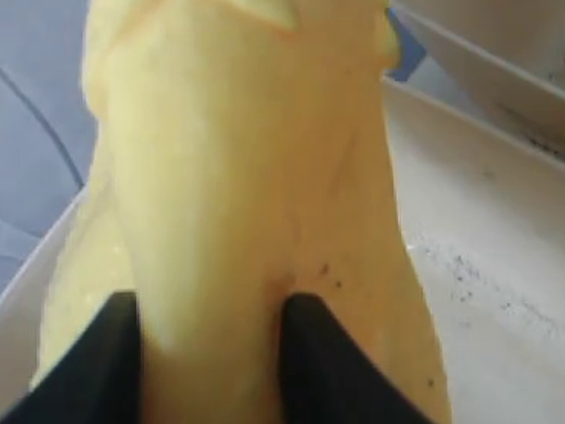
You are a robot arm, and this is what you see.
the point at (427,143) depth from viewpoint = 0.227 meters
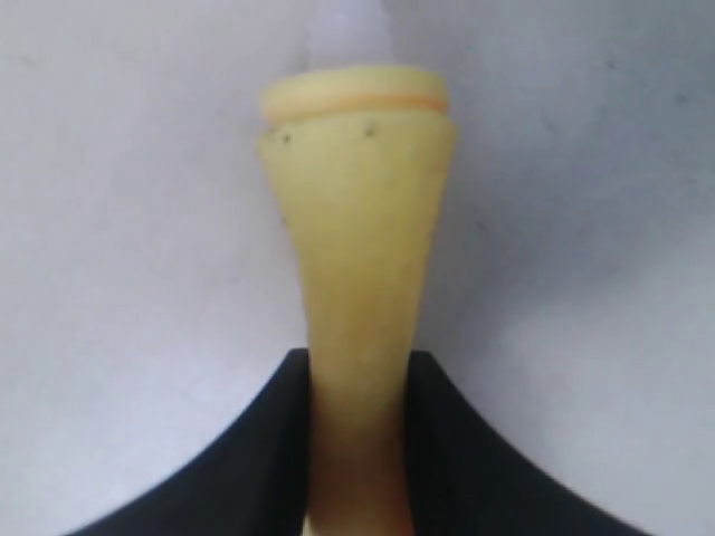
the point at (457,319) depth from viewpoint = 0.134 meters
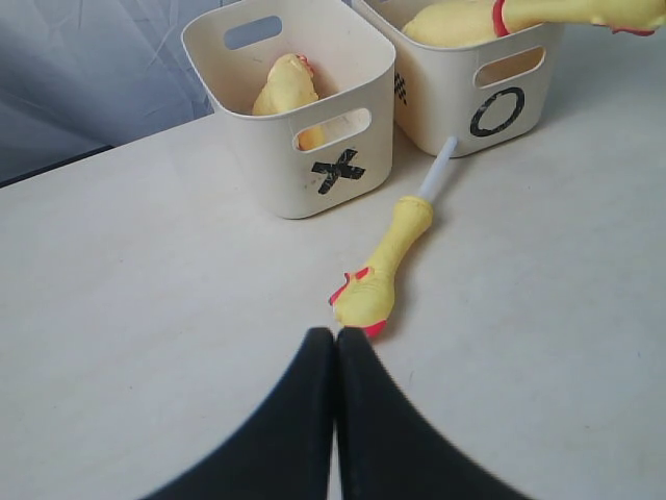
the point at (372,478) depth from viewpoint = 0.062 meters
